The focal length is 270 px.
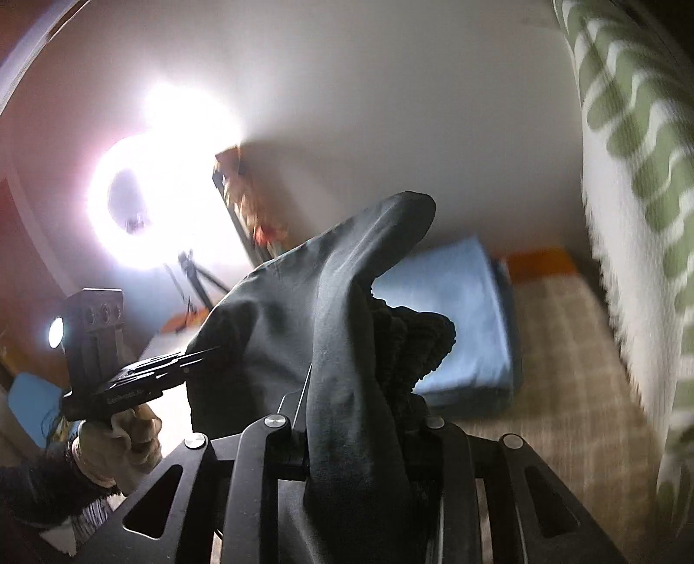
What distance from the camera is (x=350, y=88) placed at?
11.06 inches

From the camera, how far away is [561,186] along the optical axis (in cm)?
28.0

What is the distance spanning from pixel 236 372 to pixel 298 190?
1.057 ft

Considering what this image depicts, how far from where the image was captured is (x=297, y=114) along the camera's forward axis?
32.1 centimetres

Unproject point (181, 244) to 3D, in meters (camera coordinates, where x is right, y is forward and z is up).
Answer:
(-0.368, 0.510, 0.127)

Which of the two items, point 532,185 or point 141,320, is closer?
point 532,185

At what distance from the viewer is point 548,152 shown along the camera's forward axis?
25.8cm

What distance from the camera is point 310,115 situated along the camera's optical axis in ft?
1.046

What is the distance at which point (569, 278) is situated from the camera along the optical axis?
0.309 meters

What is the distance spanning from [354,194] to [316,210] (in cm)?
7.4

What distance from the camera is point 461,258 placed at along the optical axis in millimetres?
365

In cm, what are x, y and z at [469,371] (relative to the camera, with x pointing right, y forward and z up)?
(12.3, 25.0, -7.1)

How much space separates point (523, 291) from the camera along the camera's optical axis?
0.338m

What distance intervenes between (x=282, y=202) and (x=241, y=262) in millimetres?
176

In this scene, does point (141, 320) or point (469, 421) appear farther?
point (141, 320)

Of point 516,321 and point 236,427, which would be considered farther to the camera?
point 516,321

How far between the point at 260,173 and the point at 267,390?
14.39 inches

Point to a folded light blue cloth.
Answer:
(459, 321)
